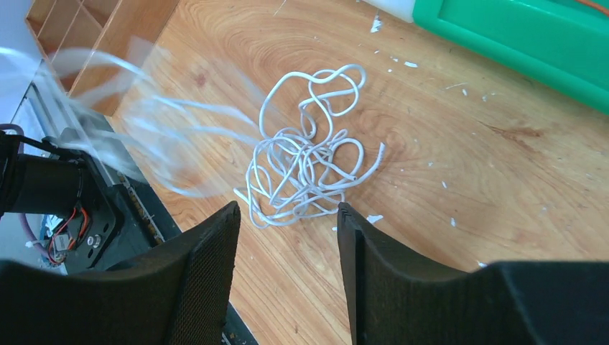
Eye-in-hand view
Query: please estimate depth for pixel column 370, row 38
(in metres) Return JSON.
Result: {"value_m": 0.214}
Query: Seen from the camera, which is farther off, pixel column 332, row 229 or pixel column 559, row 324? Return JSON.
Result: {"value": "pixel column 332, row 229"}
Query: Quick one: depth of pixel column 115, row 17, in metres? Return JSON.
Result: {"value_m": 0.317}
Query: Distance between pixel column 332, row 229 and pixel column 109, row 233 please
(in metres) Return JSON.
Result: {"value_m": 0.248}
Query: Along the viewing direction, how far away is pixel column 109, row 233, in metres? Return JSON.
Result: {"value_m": 0.315}
